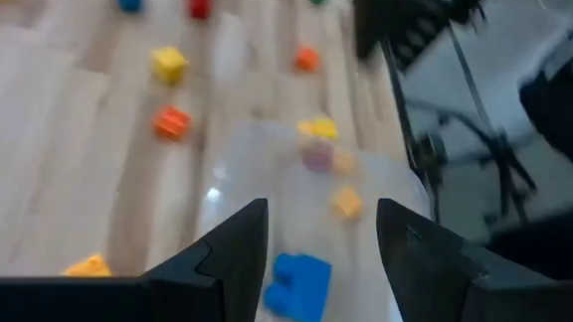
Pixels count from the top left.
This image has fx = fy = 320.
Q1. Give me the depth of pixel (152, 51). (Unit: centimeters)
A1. approximately 44.3 centimeters

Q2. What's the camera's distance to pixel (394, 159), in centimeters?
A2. approximately 50.5 centimeters

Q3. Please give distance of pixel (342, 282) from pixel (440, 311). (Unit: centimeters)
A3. approximately 33.8 centimeters

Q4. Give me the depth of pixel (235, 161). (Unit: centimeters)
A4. approximately 41.0 centimeters

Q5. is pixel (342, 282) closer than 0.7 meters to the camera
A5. yes

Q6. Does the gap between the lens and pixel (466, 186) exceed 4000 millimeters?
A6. no

